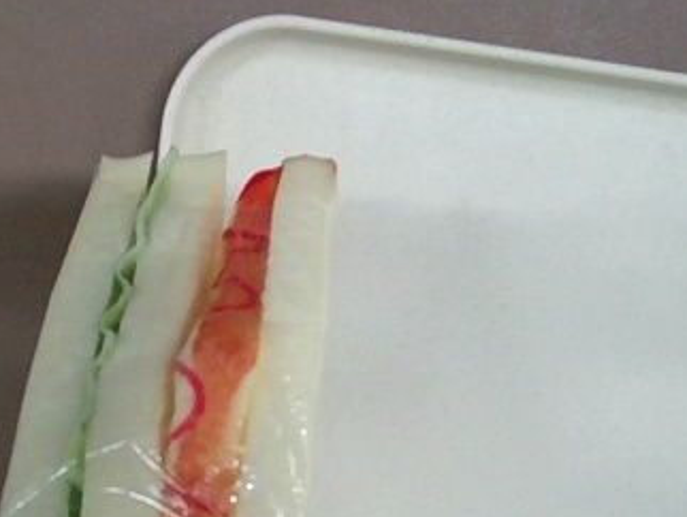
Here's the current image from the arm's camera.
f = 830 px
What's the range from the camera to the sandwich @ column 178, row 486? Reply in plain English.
That's 12.6cm.
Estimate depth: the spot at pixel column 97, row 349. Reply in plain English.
It's 14.6cm away.
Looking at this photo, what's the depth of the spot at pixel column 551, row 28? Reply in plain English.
Close to 26.2cm.
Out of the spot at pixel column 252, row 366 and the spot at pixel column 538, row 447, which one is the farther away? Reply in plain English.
The spot at pixel column 538, row 447, it's more distant.
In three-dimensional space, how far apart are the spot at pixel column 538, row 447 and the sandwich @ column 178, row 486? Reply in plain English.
Best guess: 17.8cm.
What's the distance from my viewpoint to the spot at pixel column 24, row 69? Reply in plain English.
Around 24.8cm.
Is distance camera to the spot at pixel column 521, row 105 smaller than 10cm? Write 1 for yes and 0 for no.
0
